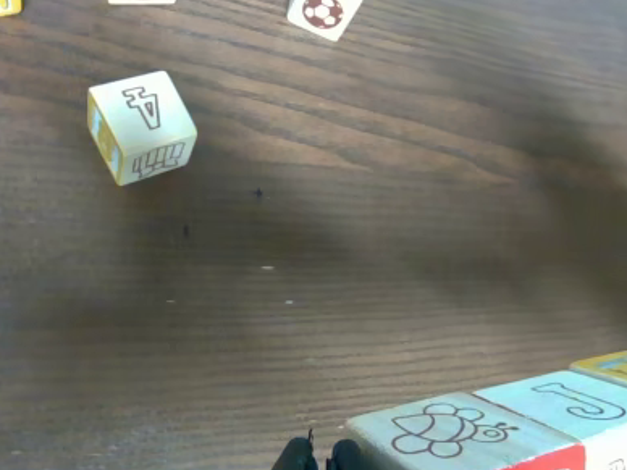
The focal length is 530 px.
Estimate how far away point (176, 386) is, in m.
0.202
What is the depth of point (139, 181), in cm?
21.7
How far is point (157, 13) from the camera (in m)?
0.241
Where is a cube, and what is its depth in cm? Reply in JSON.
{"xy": [139, 120], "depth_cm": 19.2}
